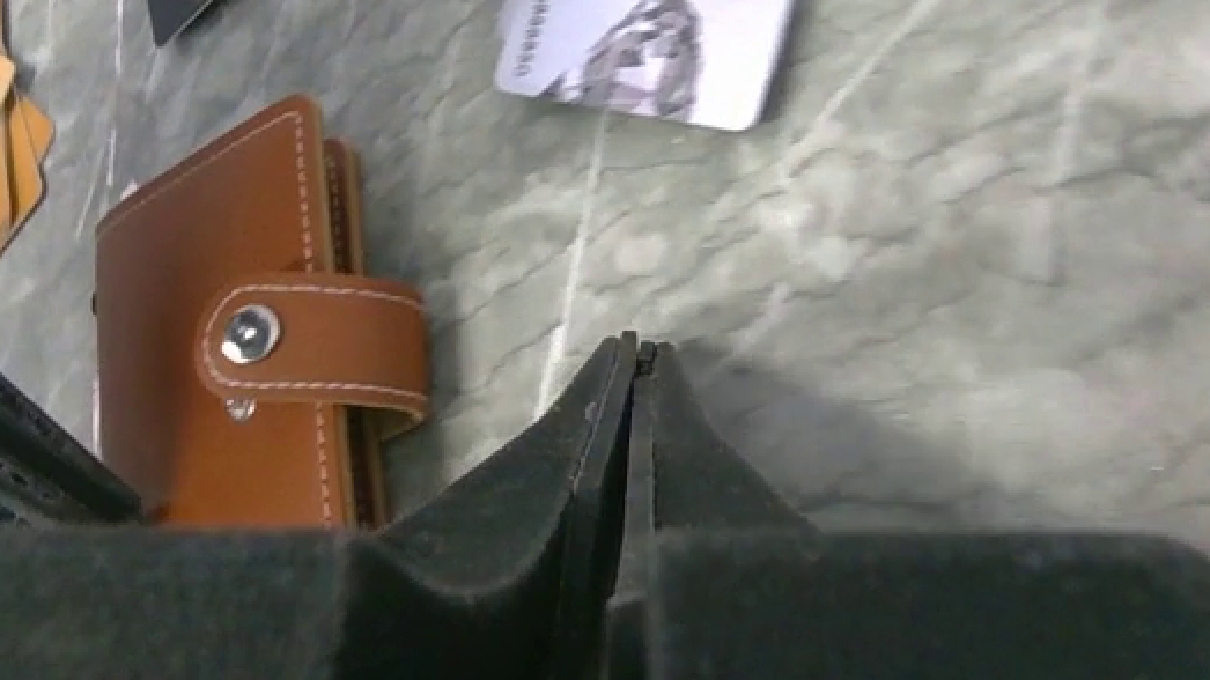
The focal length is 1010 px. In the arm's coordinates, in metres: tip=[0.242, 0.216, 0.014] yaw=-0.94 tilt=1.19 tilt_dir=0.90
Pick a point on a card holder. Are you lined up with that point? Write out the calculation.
Card holder: pixel (260, 345)
Spot straight below the gripper: (665, 366)
Error right in the picture ≈ -0.061 m
Error up in the picture ≈ 0.003 m
Picture right, in the arm's axes = (cos(yaw), sin(yaw)) = (cos(-0.94), sin(-0.94)) = (0.590, -0.808)
Picture up, in the arm's axes = (-sin(yaw), cos(yaw)) = (0.808, 0.590)
Move = error right × picture right + error up × picture up = -0.061 × (0.590, -0.808) + 0.003 × (0.808, 0.590) = (-0.034, 0.051) m
New position = tip + move = (0.242, 0.216) + (-0.034, 0.051) = (0.208, 0.267) m
Length of the move = √((-0.034)² + 0.051²) = 0.061 m
Lined up (within 0.02 m)? 0.061 ≥ 0.02, so no
